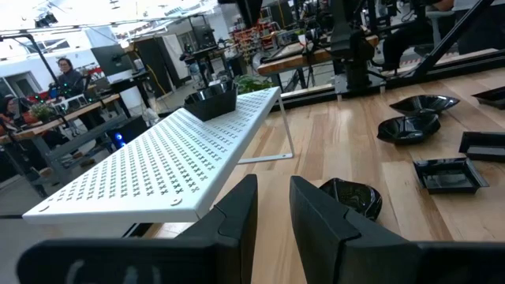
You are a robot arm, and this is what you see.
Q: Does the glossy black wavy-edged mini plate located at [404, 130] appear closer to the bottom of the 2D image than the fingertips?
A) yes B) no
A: B
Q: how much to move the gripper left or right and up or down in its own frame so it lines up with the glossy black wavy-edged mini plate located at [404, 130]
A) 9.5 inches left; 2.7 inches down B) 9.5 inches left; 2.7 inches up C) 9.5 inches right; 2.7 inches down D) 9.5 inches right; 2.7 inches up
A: C
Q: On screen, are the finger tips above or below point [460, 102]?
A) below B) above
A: A
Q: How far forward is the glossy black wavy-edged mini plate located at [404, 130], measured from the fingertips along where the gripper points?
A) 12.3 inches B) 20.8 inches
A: A
